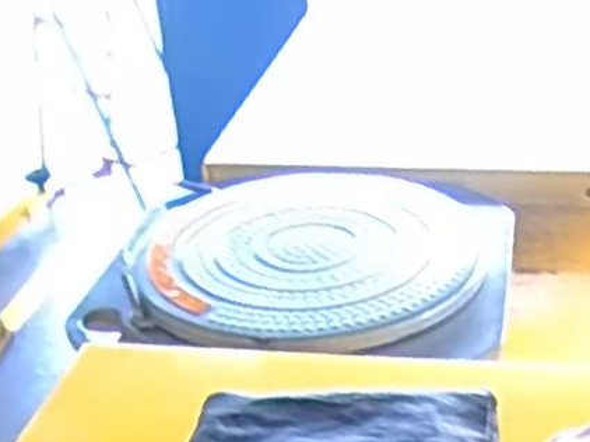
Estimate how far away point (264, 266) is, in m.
0.985
